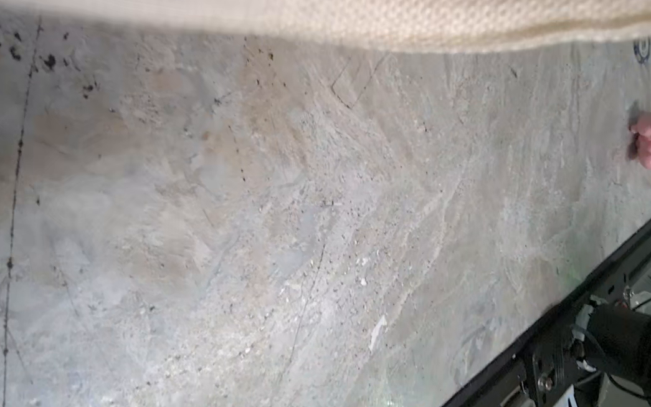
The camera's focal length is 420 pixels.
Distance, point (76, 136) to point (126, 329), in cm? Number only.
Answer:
8.4
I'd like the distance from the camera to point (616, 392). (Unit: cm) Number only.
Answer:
47.0
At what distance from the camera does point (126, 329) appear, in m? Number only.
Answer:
0.207
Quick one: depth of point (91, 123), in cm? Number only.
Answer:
19.4
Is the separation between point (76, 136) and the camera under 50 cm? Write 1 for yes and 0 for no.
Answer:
1
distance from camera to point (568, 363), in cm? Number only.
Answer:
39.2
